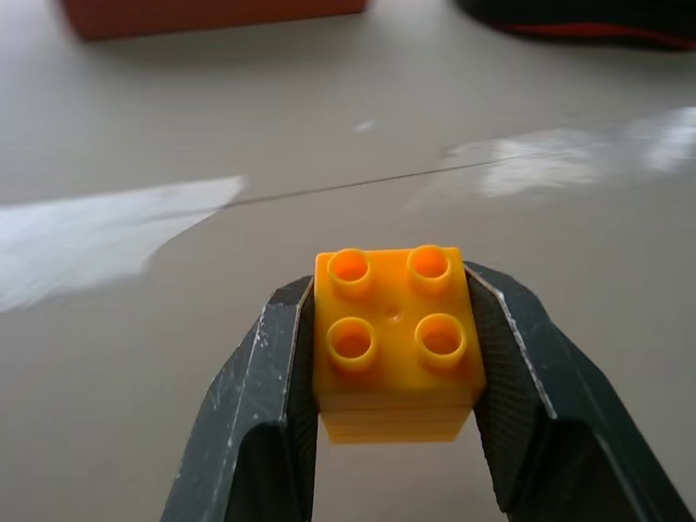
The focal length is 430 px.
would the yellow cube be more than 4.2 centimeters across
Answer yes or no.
no
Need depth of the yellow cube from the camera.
~8.2 centimeters
